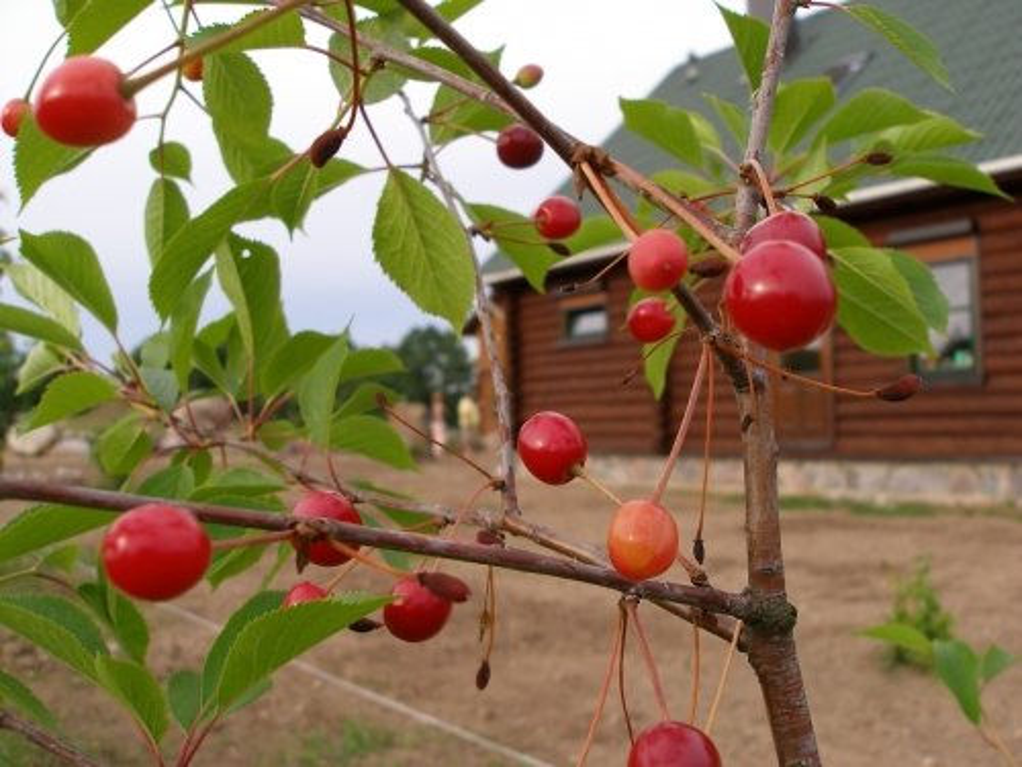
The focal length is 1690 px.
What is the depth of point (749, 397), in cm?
41.0
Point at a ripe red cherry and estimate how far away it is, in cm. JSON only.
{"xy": [781, 295], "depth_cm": 29.1}
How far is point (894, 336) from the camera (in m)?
0.530
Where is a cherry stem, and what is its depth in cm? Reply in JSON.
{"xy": [681, 428], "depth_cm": 36.3}
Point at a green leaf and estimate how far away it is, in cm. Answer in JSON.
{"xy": [285, 641], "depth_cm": 36.5}
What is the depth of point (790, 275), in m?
0.292
